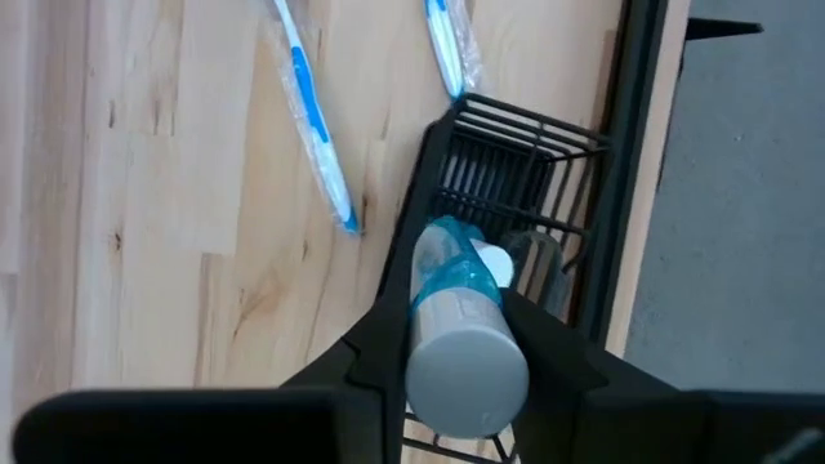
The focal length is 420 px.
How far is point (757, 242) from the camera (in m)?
1.199
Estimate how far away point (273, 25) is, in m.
0.255
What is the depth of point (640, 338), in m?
1.211
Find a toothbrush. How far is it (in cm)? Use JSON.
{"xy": [325, 156], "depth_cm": 25.6}
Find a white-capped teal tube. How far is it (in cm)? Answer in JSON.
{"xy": [468, 375], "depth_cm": 7.2}
